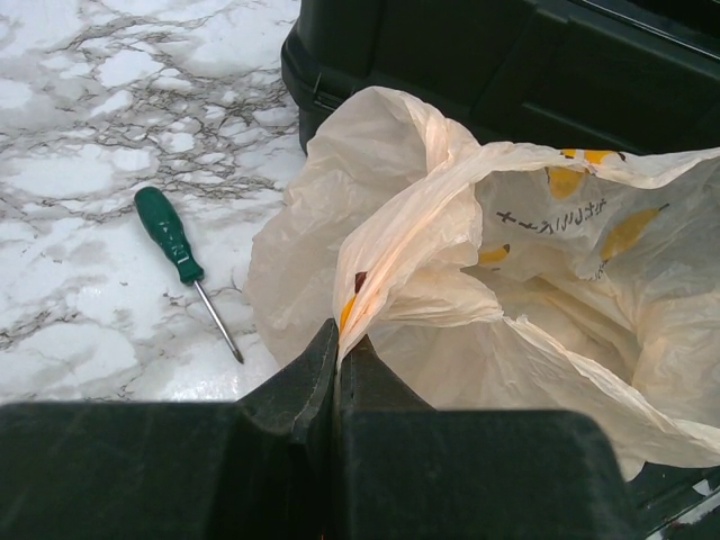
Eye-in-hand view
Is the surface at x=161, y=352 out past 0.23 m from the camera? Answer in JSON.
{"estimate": true}
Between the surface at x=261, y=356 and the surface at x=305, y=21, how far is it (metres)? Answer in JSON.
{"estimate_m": 0.239}
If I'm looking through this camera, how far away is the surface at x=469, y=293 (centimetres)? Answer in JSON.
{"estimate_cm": 15.5}
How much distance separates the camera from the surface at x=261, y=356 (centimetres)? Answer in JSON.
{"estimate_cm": 34.5}
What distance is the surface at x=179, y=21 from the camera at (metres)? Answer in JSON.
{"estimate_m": 0.445}
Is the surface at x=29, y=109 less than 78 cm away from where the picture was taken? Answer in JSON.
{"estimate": true}
